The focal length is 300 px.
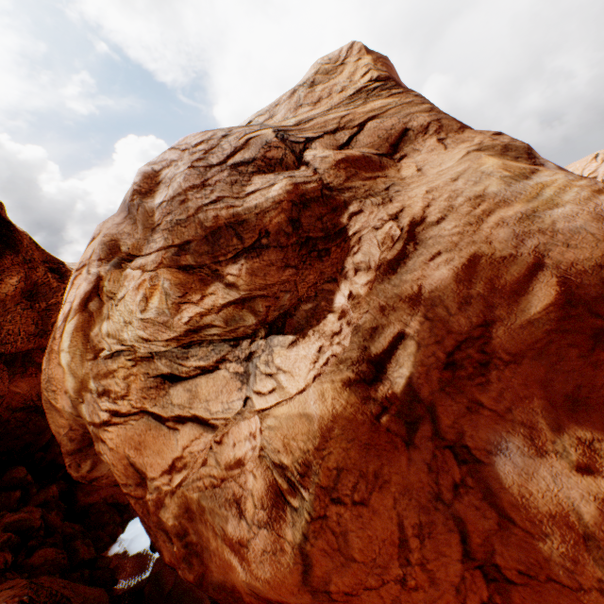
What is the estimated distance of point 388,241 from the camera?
8930mm

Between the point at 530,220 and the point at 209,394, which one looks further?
the point at 209,394

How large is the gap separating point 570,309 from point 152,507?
1251cm

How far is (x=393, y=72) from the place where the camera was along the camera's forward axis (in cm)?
1683

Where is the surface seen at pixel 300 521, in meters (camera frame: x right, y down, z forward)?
(-0.03, 5.09, 7.00)

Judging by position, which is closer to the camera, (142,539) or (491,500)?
(491,500)

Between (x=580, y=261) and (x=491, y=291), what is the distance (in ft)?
6.04

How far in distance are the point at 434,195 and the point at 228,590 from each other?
12.8 meters

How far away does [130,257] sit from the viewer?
43.7ft

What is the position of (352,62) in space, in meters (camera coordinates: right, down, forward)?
(2.96, -14.05, 17.73)

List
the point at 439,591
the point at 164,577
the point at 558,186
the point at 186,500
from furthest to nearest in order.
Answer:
the point at 164,577 → the point at 186,500 → the point at 558,186 → the point at 439,591

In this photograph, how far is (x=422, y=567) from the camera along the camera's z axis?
6.60m

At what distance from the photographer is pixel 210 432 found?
8938 millimetres

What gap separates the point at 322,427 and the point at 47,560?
95.1ft

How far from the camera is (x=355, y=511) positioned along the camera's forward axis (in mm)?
6922

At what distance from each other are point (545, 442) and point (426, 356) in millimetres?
3039

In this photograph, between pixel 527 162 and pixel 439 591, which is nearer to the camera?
pixel 439 591

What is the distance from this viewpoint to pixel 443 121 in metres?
12.4

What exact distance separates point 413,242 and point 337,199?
10.8 feet

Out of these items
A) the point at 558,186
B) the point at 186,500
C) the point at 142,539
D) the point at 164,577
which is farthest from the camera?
the point at 142,539

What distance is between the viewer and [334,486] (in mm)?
7059

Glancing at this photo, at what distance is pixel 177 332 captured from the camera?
1088 centimetres

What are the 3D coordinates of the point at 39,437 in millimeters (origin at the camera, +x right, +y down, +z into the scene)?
(-24342, 12542, 27969)
